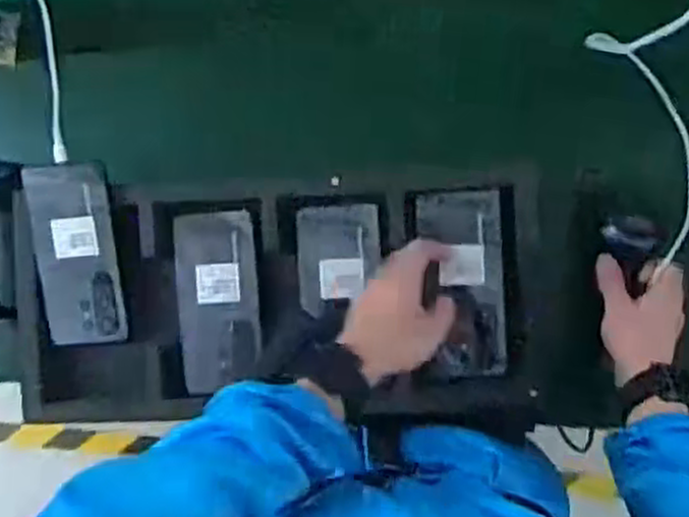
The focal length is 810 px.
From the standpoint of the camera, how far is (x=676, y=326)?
2.257ft

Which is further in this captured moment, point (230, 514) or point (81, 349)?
point (81, 349)

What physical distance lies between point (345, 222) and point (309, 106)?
0.109 m

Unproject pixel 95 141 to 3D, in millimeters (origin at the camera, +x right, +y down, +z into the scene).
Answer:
(-225, -105, 736)

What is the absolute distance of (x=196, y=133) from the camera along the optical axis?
0.735 metres

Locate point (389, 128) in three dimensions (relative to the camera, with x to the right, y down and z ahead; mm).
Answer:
(40, -116, 722)

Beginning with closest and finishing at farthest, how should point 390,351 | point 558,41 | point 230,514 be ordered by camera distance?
point 230,514 → point 390,351 → point 558,41

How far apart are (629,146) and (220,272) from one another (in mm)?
387

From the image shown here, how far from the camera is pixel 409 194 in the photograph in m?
0.727

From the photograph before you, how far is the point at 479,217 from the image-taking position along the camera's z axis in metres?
0.724

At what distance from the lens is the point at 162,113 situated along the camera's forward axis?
731 mm

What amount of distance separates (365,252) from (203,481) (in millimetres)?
286

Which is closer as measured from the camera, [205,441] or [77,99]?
[205,441]

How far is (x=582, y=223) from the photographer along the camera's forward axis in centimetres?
72.0

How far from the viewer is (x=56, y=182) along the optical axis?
0.743 meters

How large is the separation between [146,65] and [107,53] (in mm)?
35

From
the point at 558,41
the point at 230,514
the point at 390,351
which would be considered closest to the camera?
the point at 230,514

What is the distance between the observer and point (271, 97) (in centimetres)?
72.4

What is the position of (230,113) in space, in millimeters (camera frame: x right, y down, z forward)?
(-102, -130, 729)

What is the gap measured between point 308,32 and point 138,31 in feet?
0.486

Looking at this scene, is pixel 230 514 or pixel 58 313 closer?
pixel 230 514

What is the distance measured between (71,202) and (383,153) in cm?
28.8

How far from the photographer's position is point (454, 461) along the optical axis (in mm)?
677
